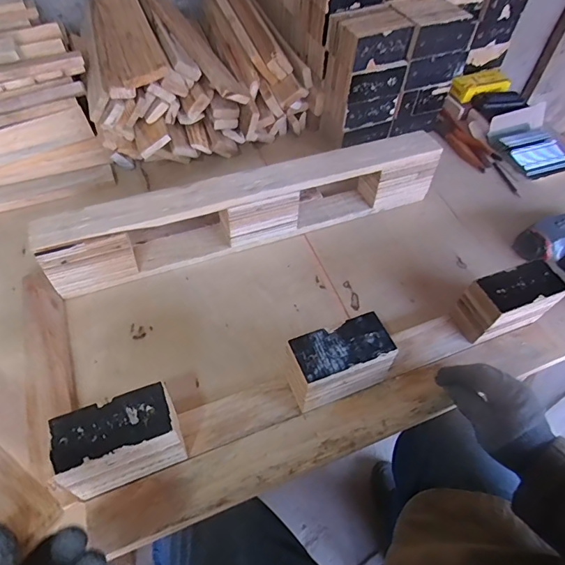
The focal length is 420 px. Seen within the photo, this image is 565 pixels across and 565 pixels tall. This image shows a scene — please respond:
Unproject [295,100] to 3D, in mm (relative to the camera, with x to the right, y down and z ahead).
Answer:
(24, -343, 792)

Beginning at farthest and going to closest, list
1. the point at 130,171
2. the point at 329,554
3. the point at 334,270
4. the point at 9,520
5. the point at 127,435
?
the point at 329,554 → the point at 130,171 → the point at 334,270 → the point at 127,435 → the point at 9,520

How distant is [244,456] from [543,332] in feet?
1.524

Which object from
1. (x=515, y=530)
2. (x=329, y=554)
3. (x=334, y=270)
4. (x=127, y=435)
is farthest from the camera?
(x=329, y=554)

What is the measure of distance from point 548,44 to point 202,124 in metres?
1.118

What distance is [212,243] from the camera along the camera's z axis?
27.22 inches

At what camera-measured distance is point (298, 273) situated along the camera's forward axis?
683mm

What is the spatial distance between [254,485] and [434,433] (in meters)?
0.322

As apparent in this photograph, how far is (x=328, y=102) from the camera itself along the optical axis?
81.6 centimetres

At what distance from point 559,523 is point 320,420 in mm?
261

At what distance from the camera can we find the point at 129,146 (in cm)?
74.6

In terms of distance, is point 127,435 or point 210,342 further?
point 210,342

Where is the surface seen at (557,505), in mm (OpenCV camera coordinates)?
(273, 221, 416)

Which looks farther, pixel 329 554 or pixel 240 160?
pixel 329 554

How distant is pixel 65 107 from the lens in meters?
0.752

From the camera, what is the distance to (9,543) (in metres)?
0.251

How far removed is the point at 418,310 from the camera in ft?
2.168

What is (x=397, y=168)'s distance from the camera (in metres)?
0.703

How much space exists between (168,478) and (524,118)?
36.84 inches

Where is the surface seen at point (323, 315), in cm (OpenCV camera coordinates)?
(6.2, 5.1, 64.0)

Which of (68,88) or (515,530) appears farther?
(68,88)

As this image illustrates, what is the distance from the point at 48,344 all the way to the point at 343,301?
42.7 centimetres

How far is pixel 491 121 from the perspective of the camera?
876 mm
